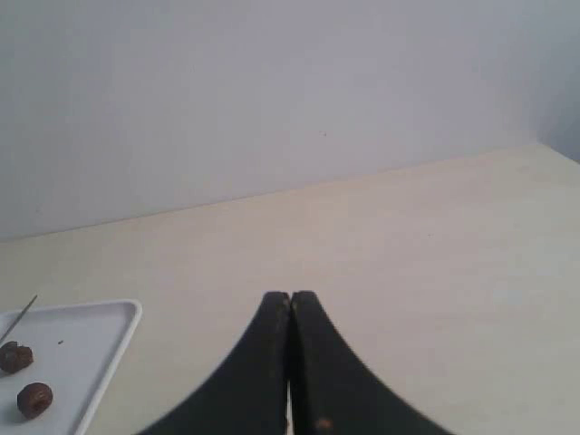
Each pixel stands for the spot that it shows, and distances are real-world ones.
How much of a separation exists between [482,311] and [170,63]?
0.47 metres

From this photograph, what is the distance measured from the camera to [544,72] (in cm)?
61.2

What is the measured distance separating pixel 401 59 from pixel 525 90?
0.599ft

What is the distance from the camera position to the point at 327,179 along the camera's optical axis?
68.2 centimetres

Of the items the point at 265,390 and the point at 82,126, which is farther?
the point at 82,126

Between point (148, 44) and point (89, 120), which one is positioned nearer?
point (148, 44)

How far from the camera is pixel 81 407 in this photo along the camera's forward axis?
1.276ft

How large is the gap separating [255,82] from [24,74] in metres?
0.30

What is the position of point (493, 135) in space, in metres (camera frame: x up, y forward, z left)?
(0.094, 0.658, -0.299)

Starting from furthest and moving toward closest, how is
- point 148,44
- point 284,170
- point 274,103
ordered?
point 284,170 > point 274,103 > point 148,44

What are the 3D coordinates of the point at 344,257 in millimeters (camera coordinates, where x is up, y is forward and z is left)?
(-67, 510, -64)

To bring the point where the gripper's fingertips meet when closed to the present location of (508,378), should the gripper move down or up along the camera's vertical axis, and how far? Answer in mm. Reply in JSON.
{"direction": "down", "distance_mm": 102}

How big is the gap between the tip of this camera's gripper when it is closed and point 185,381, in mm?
316

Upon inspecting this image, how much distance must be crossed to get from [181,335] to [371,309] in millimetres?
189

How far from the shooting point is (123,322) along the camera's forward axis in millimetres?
480

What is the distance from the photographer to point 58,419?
38.2cm

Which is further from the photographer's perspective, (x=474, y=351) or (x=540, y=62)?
(x=540, y=62)

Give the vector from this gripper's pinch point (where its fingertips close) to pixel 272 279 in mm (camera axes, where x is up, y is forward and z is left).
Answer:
(-58, 381, 18)

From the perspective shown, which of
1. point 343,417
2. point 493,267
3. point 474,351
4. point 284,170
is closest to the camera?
point 343,417

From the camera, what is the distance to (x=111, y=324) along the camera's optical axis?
1.576 feet

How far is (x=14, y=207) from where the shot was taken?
68.4 cm

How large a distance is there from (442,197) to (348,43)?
0.773 ft

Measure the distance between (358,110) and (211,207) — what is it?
0.26m

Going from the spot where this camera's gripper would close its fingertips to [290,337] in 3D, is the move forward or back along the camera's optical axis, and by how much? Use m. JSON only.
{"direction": "back", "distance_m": 0.023}

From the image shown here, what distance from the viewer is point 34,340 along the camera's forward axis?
1.560ft

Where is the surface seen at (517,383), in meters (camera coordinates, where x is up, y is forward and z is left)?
(-0.136, 0.332, -0.168)

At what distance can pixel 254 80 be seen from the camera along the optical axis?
59.9cm
